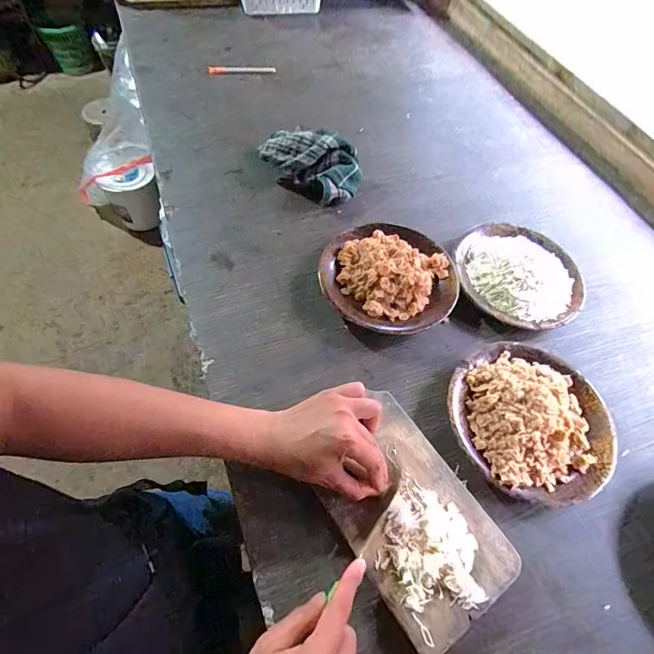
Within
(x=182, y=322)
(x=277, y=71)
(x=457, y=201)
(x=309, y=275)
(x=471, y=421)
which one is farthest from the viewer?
(x=182, y=322)

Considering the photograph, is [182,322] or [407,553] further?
[182,322]

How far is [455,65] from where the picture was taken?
869mm

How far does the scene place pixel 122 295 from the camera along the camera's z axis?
5.125 feet

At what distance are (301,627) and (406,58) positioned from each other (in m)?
1.026

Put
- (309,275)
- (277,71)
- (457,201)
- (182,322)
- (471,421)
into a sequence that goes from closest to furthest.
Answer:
(471,421), (309,275), (457,201), (277,71), (182,322)

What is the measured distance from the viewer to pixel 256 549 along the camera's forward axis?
37.8cm

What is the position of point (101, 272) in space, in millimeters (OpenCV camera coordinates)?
(-974, -234, 1657)

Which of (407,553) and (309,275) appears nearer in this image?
(407,553)

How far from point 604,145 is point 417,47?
47.7cm

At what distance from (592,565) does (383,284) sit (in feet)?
1.238

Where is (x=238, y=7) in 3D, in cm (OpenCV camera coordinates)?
(-22.6, -81.5, 97.7)

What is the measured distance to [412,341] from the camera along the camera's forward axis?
502 mm

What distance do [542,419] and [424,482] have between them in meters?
0.142

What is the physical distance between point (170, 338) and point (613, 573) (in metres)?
1.456

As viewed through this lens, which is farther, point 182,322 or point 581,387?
point 182,322

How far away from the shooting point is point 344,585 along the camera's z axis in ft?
1.043

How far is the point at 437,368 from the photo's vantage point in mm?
487

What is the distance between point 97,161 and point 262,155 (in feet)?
4.306

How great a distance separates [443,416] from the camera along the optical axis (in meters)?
0.454

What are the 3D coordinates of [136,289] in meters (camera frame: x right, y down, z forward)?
(-0.785, -0.155, 1.583)

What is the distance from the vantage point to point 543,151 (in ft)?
2.423

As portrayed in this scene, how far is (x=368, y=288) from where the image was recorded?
513 mm
